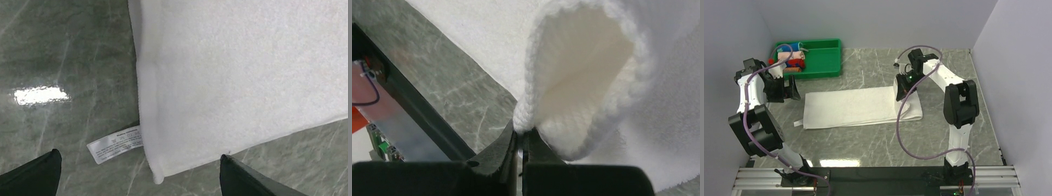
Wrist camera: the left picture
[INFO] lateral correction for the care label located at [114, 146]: left
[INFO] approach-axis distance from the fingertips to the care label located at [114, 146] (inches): 3
